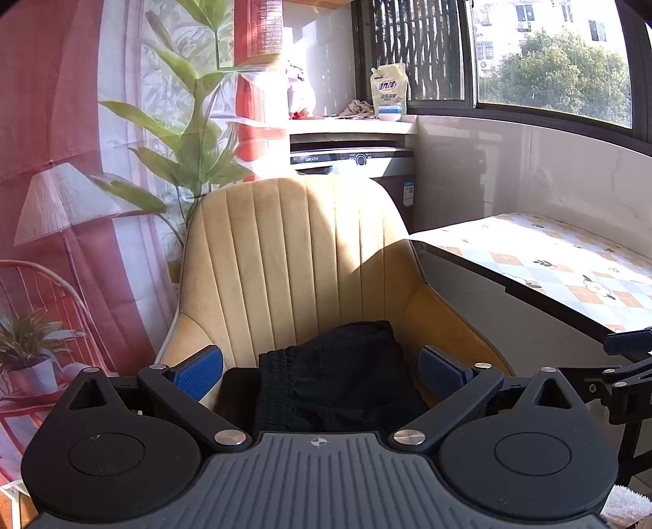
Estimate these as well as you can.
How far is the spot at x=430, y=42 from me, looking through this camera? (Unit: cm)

83.2

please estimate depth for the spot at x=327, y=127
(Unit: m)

0.752

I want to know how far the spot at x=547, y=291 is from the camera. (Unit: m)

0.292

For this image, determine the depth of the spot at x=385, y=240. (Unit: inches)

20.2

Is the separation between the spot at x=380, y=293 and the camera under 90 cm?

yep

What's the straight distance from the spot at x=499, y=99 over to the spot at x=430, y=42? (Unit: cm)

35.1

